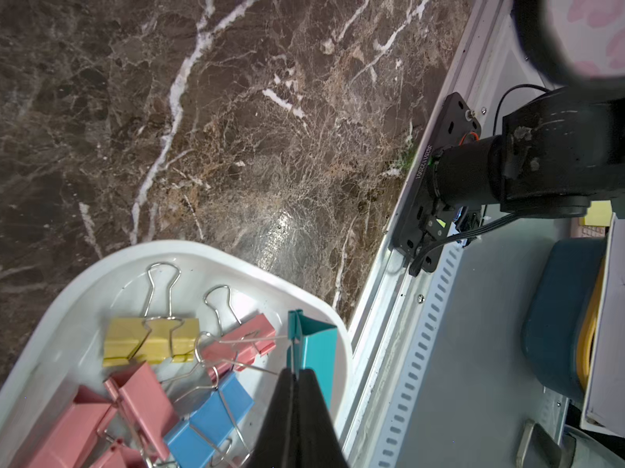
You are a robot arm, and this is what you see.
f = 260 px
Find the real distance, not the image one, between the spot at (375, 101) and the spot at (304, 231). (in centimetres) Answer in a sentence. The distance is about 14.5 centimetres.
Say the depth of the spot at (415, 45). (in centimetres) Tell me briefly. Depth: 29.3 centimetres.
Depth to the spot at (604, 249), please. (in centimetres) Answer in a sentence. Its depth is about 41.3 centimetres.
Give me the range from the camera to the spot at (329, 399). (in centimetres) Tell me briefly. Around 7.7 centimetres.
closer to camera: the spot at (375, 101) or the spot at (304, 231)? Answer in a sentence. That would be the spot at (304, 231).
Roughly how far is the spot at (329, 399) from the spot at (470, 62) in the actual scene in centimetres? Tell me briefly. Roughly 41.3 centimetres.
